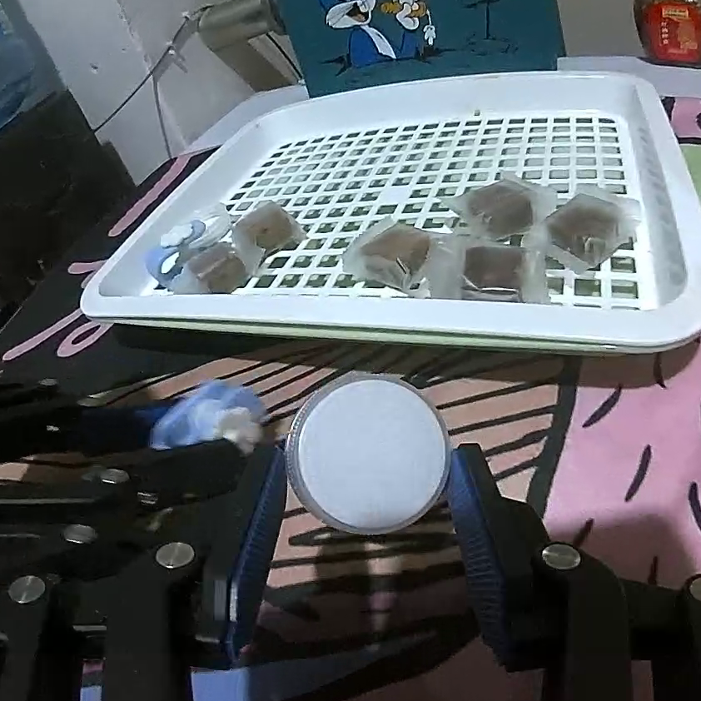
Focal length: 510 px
Query: With sorted(objs, key=lambda o: -o.x), would the red-lidded jar appear before or after a detection at the image's centre column?
Result: Before.
Query: To make the red-lidded jar as far from the camera as the round white lid, which way would the red-lidded jar need to move, toward the camera or away from the camera?
Result: Toward the camera.
Query: In pixel coordinates where y counts downward from the top row, which of the round white lid or the red-lidded jar has the larger y value?
Result: The round white lid.
Query: Which is nearer the right edge of the frame, the round white lid or the red-lidded jar?
Result: The red-lidded jar.
Query: Suppose the wrist-camera picture is spun 180 degrees. Of the round white lid or the red-lidded jar, which ends up closer to the image's top?
Result: The round white lid.
